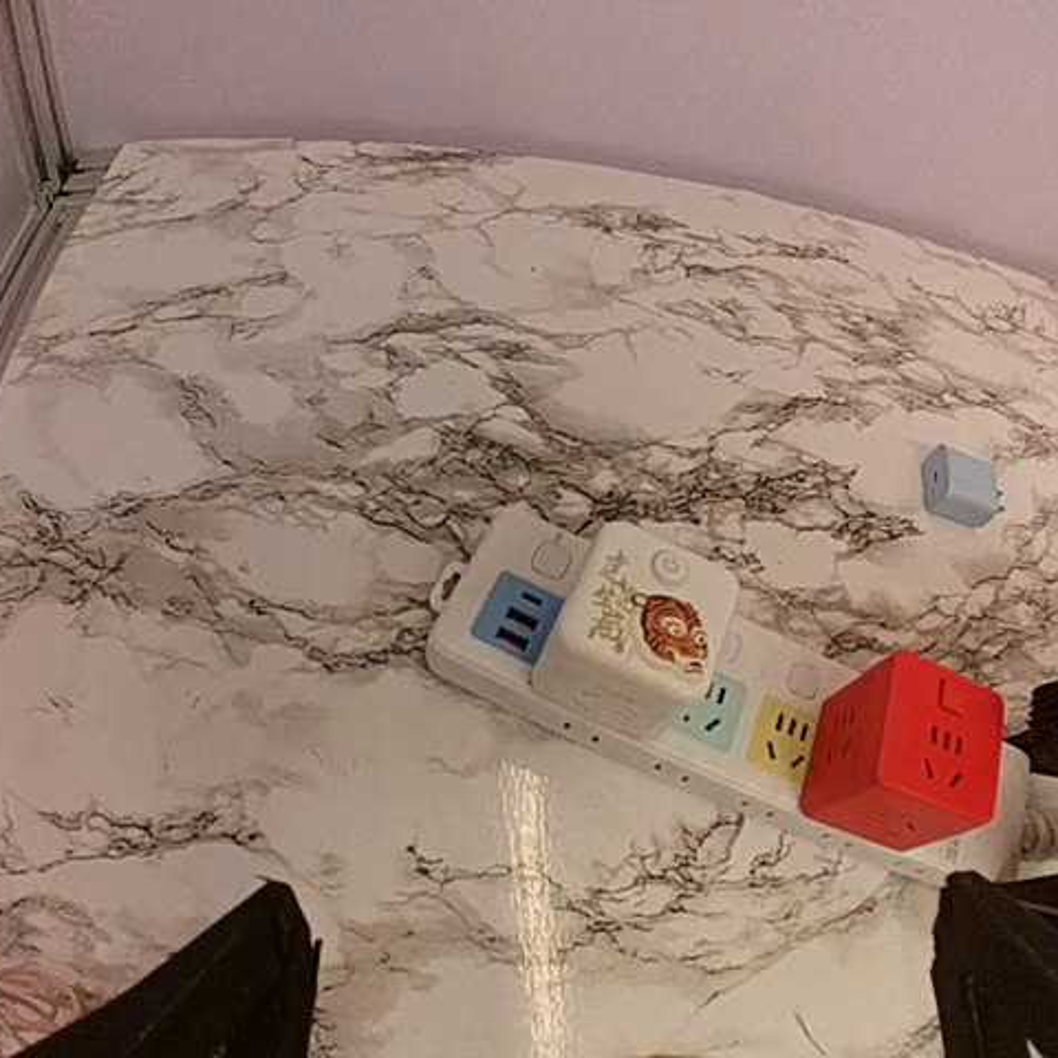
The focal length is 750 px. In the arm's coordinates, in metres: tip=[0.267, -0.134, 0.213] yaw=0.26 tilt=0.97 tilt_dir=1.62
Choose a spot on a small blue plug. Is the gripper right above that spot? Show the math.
Small blue plug: at (962, 483)
Spot straight below the gripper: (479, 923)
Gap right in the image ~ 0.276 m
Gap up in the image ~ 0.239 m
Image right, in the arm's axes = (cos(yaw), sin(yaw)) = (cos(0.26), sin(0.26)) = (0.966, 0.257)
Image up, in the arm's axes = (-sin(yaw), cos(yaw)) = (-0.257, 0.966)
Move = gap right * image right + gap up * image up = 0.276 * (0.966, 0.257) + 0.239 * (-0.257, 0.966) = (0.205, 0.302) m
Goal = tip + move = (0.267, -0.134) + (0.205, 0.302) = (0.472, 0.168) m
Length of the move = sqrt(0.205**2 + 0.302**2) = 0.365 m
Lined up (within 0.02 m)? 0.365 >= 0.02, so no
